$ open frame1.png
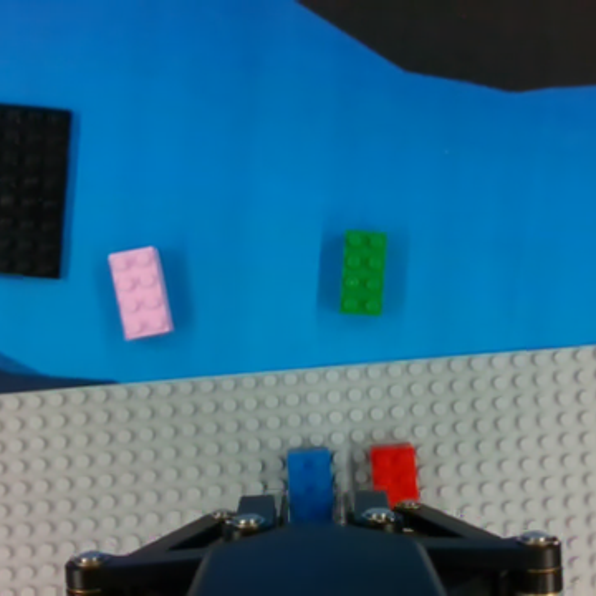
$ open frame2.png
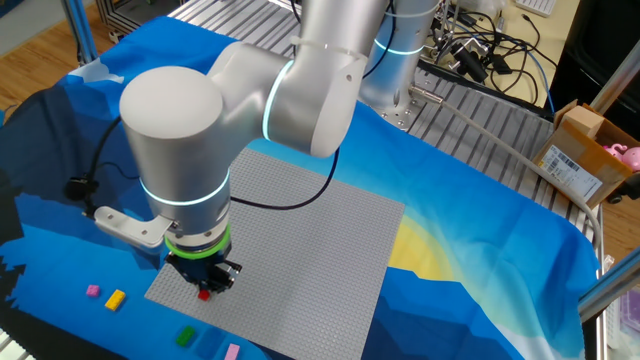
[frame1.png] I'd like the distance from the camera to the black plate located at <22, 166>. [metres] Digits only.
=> 0.279
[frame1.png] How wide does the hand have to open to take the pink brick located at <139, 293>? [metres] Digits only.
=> 0.019
